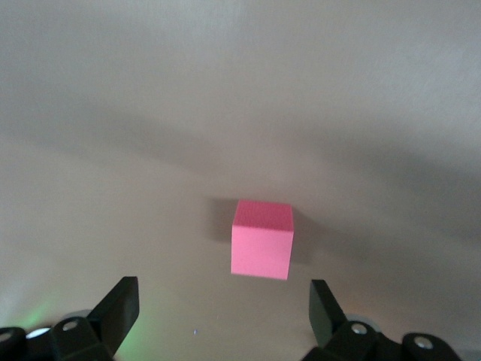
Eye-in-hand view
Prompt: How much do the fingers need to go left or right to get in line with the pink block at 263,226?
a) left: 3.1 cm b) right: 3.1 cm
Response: b

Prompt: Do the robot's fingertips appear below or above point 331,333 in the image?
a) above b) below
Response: a

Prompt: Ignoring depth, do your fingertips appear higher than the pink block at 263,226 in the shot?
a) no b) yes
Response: a

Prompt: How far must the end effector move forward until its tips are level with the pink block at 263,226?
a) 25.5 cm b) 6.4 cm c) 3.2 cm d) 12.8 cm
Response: d

